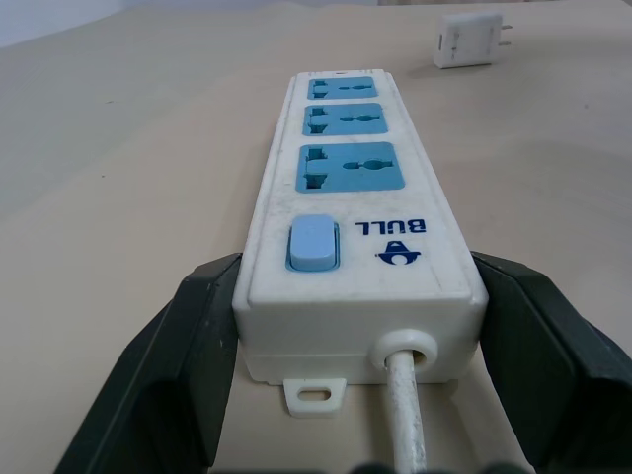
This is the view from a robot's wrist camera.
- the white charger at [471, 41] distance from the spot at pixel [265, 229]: 27 centimeters.
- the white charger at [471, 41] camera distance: 29 centimeters.
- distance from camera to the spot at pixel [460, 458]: 9 centimeters.
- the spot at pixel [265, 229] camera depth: 10 centimeters.
